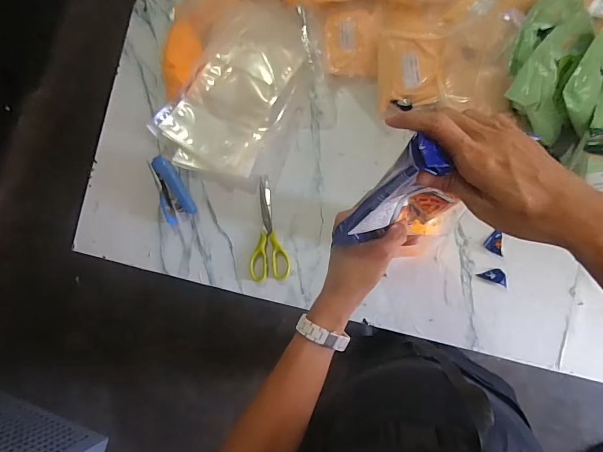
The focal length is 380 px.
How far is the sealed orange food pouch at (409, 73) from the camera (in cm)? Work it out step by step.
Edge pixels: (408, 37), (408, 107)
Real size across the view: about 11.1 cm
Size in the image = 107 - 37 = 70 px
Depth = focal length * real size / size in the image = 380 * 11.1 / 70 = 60.3 cm
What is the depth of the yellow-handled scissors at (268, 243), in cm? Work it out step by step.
Edge pixels: (265, 177), (265, 280)
Real size across the view: about 17.9 cm
Size in the image = 280 - 177 = 103 px
Depth = focal length * real size / size in the image = 380 * 17.9 / 103 = 66.0 cm
